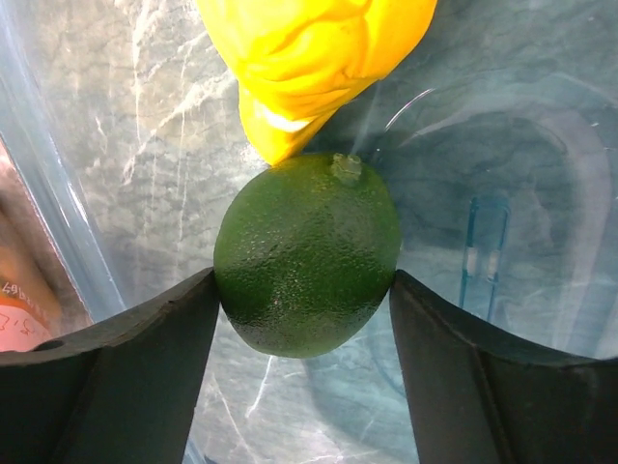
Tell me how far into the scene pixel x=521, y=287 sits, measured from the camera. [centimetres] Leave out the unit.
15.7
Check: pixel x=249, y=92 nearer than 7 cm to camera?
No
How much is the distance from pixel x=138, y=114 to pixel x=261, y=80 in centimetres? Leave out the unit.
12.0
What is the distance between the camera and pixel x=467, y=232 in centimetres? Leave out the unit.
15.4
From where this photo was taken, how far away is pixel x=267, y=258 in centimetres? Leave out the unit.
11.7
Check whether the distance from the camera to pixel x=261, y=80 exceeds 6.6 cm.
Yes
